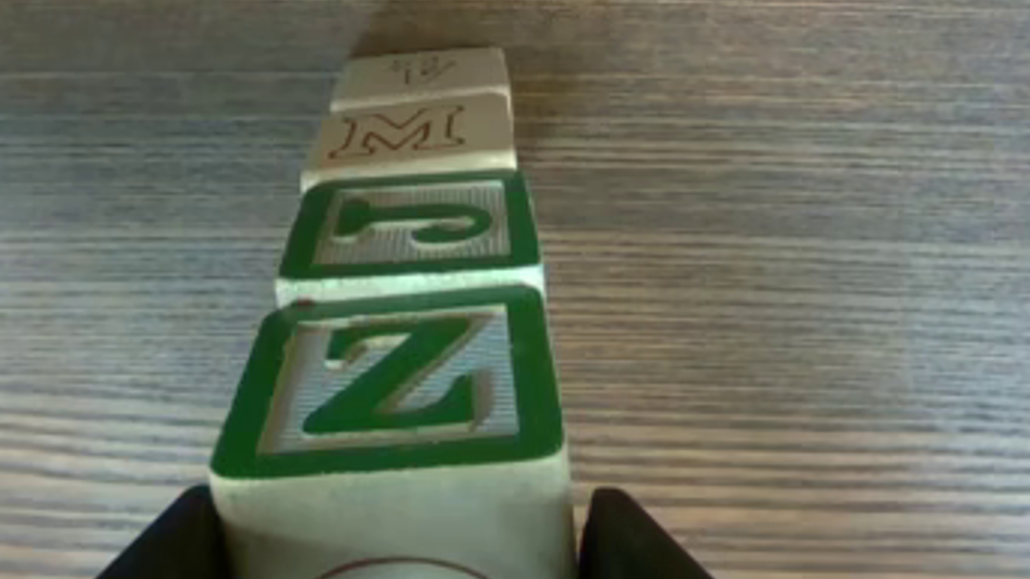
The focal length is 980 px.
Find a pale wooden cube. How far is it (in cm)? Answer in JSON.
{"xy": [388, 463], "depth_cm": 8.0}
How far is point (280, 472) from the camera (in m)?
0.080
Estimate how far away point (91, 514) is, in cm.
23.2
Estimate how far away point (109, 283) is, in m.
0.210
